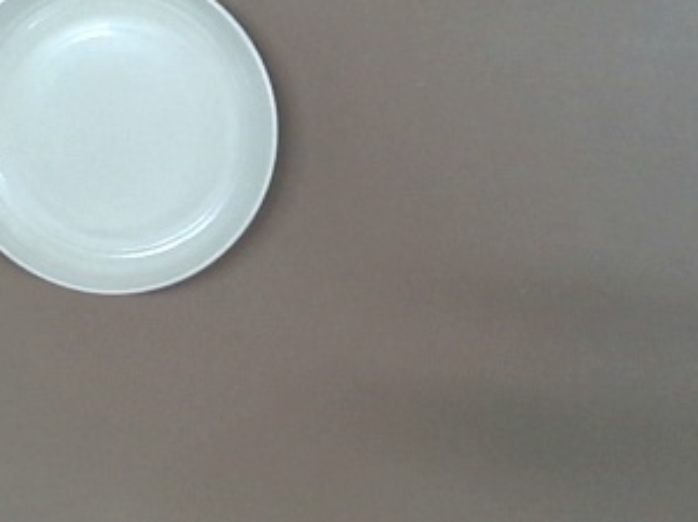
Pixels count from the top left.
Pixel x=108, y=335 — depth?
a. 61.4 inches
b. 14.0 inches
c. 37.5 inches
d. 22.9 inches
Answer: d.
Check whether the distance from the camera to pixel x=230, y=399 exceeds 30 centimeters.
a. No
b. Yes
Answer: b.
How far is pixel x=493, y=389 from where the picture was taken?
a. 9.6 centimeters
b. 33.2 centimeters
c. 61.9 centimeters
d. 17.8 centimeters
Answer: c.
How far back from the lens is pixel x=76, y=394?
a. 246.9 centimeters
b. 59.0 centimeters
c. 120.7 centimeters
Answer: b.
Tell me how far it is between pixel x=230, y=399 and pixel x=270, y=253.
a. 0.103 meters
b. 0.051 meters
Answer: a.
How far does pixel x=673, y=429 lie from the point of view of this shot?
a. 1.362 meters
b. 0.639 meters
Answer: b.
